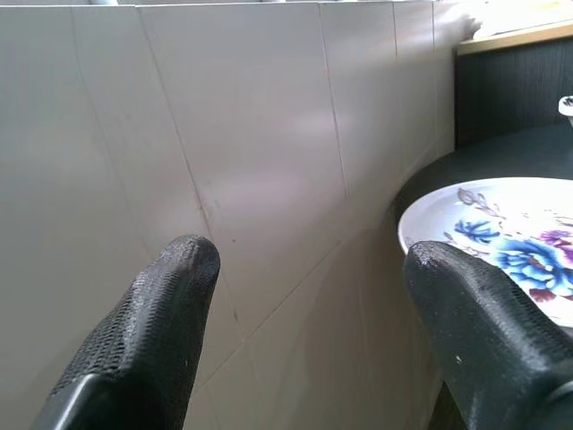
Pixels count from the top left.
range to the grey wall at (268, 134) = 12 in
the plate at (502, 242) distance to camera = 14 in
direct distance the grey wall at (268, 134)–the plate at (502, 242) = 10 in
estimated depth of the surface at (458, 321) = 3 in
